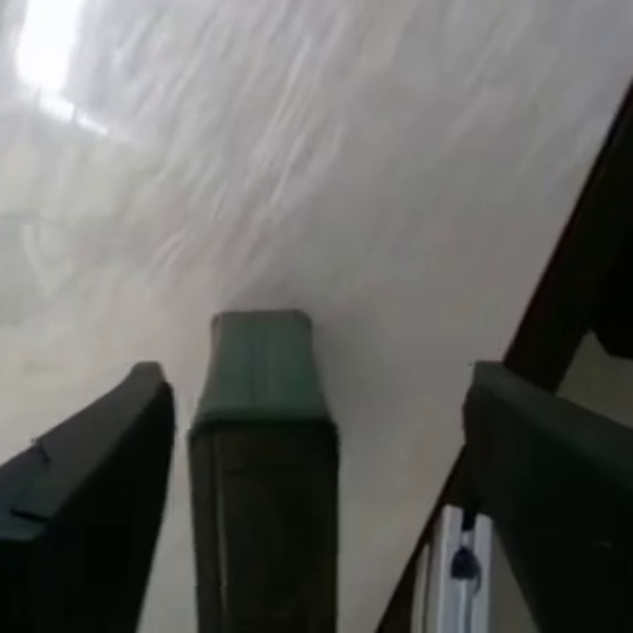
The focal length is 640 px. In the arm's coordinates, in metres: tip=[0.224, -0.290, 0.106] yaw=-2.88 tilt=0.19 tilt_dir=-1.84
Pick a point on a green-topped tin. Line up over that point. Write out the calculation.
Green-topped tin: at (263, 447)
Where the gripper would land: (252, 271)
Offset right in the picture ~ -0.007 m
Offset up in the picture ~ -0.019 m
Picture right, in the arm's axes = (cos(yaw), sin(yaw)) = (cos(-2.88), sin(-2.88)) = (-0.966, -0.259)
Picture up, in the arm's axes = (-sin(yaw), cos(yaw)) = (0.259, -0.966)
Move = offset right * picture right + offset up * picture up = -0.007 * (-0.966, -0.259) + (-0.019) * (0.259, -0.966) = (0.002, 0.020) m
New position = tip + move = (0.224, -0.290) + (0.002, 0.020) = (0.226, -0.270) m
Length of the move = sqrt(0.002**2 + 0.020**2) = 0.02010 m
Already lined up (within 0.02 m)? 0.02010 >= 0.02, so no
